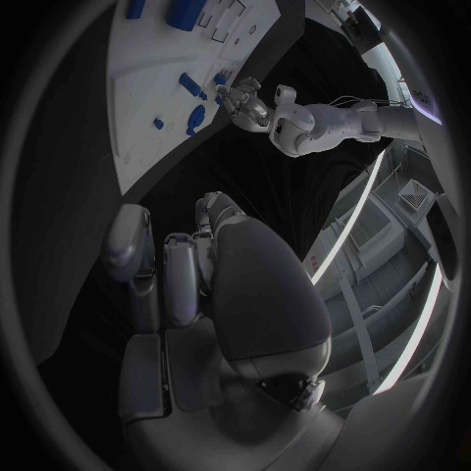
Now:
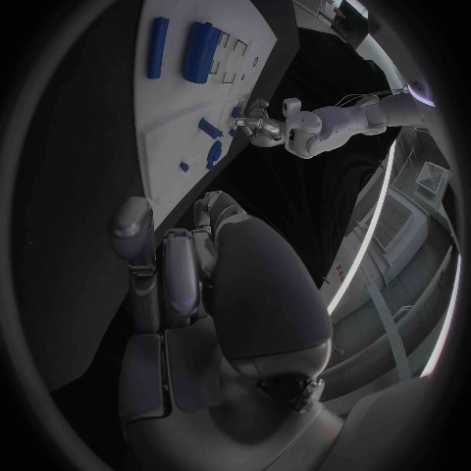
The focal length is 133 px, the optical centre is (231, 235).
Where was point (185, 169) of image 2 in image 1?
[160, 126]
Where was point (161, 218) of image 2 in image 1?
[132, 181]
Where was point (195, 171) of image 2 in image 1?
[173, 133]
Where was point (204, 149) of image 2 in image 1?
[185, 110]
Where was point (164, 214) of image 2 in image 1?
[135, 176]
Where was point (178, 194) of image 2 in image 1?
[151, 156]
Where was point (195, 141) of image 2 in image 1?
[174, 98]
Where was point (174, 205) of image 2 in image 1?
[146, 168]
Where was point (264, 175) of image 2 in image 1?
[248, 153]
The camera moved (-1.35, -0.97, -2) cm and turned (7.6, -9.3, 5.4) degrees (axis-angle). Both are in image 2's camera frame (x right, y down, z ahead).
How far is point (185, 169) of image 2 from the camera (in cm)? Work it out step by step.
Match in image 1: (160, 126)
Lens distortion: too large to triangulate
Estimated depth ≈ 22.6 cm
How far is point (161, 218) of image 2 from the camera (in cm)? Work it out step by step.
Match in image 1: (132, 181)
Lens distortion: too large to triangulate
Estimated depth ≈ 30.0 cm
